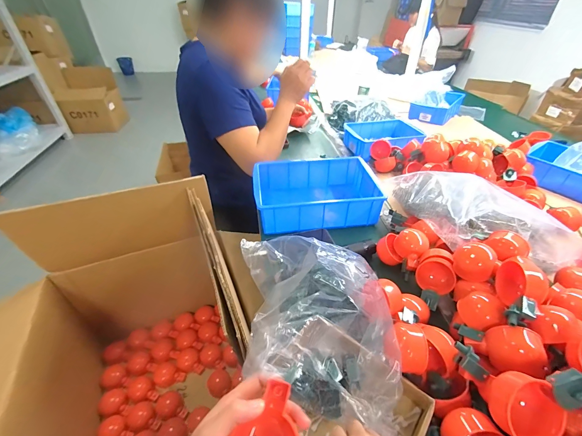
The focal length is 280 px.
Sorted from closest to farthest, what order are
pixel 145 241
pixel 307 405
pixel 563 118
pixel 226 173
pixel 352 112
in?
pixel 307 405 < pixel 145 241 < pixel 226 173 < pixel 352 112 < pixel 563 118

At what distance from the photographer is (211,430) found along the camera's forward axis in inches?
8.91

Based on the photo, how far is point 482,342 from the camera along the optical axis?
0.35 m

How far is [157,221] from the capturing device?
0.70m

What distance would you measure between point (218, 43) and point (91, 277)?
2.382ft

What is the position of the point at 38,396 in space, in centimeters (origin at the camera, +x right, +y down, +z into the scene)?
(-46.5, 33.2, 52.2)

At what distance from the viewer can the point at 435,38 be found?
2245 mm

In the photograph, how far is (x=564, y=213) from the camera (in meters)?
0.63

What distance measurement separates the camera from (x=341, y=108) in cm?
120.3

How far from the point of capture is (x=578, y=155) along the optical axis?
75.4 centimetres

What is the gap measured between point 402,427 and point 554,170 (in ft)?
2.74

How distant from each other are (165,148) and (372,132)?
1.06 m

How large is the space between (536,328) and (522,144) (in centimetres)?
67.6

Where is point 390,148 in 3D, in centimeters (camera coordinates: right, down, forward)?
(30.9, -21.4, 85.3)

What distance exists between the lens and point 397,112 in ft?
4.34

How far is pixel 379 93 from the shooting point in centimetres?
137.7

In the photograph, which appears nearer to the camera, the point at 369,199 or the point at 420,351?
the point at 420,351

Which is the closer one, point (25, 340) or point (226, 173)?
point (25, 340)

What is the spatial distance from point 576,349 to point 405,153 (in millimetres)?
653

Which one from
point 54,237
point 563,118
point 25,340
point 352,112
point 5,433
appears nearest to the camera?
point 5,433

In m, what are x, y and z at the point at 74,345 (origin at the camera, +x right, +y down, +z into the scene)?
(-0.529, 0.314, 0.692)

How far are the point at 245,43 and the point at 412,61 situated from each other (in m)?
1.13
